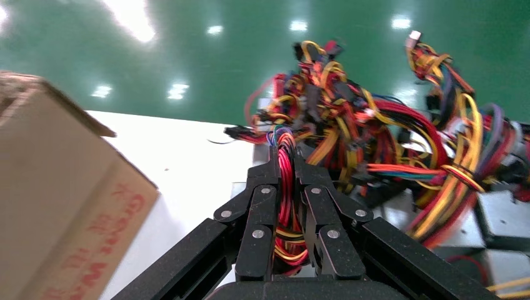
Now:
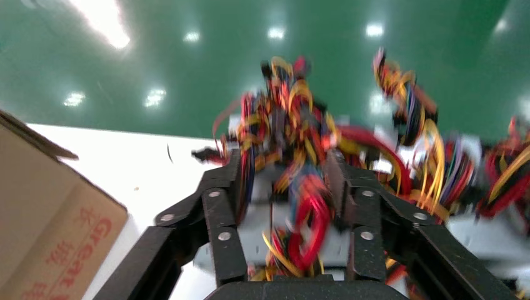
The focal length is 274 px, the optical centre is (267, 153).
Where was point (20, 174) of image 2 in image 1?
[69, 146]
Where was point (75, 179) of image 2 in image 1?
[113, 155]
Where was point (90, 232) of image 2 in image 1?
[126, 207]
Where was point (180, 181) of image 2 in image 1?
[207, 164]
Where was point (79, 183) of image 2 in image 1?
[116, 160]
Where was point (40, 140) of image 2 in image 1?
[85, 115]
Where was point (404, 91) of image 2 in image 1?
[439, 72]
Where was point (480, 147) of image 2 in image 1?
[520, 126]
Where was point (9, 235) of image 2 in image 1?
[59, 202]
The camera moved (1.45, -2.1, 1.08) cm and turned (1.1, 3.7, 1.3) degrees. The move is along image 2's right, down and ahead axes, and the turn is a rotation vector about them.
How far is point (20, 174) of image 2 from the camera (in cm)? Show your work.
Match in image 1: (69, 146)
Lens distortion: small
Corrected for the turn = (69, 146) rotated by (-1.1, -3.7, -1.3) degrees = (41, 156)
Disparity in x = 41 - 20 = 21 px
Pixels from centre = 41 - 267 = -226 px
Depth = (focal length · move right - pixels from centre · move ahead) / disparity = (274 · 1.45 - (-226) · 1.08) / 21 = (397.3 - (-244.08)) / 21 = 641.38 / 21 = 30.5 cm
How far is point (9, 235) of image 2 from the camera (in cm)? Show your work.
Match in image 1: (59, 202)
Lens distortion: small
Corrected for the turn = (59, 202) rotated by (-1.1, -3.7, -1.3) degrees = (30, 215)
Disparity in x = 30 - 9 = 21 px
Pixels from centre = 30 - 267 = -237 px
Depth = (focal length · move right - pixels from centre · move ahead) / disparity = (274 · 1.45 - (-237) · 1.08) / 21 = (397.3 - (-255.96)) / 21 = 653.26 / 21 = 31.1 cm
